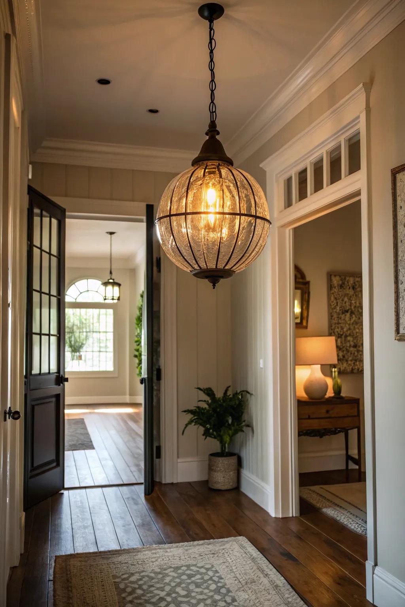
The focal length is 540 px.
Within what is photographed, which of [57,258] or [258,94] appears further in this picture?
[57,258]

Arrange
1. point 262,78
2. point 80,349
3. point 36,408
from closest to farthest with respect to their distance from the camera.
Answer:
point 262,78
point 36,408
point 80,349

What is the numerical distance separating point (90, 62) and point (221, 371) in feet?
9.97

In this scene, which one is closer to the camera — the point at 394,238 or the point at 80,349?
the point at 394,238

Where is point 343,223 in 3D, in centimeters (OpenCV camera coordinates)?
(152, -86, 580)

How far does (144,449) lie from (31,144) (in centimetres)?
284

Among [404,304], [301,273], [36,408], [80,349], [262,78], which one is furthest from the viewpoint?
[80,349]

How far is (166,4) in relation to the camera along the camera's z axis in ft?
9.45

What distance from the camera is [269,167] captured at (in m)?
4.34

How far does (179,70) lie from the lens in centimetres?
358

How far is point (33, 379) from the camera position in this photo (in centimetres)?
441

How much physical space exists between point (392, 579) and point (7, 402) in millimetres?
2112

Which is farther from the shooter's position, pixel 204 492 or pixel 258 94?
pixel 204 492

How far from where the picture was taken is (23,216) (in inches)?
151

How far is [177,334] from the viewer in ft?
17.1

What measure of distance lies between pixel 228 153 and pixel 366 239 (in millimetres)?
2594

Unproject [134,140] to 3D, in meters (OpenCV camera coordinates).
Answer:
(-0.62, -1.48, 4.89)

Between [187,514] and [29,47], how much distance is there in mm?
3404

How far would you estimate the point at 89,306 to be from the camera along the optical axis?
11.6 metres

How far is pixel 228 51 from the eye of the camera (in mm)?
3342

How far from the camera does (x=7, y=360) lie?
8.87 feet

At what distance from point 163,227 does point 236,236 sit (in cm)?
34

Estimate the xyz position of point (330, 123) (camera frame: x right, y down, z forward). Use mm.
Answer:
(809, -1139, 3391)
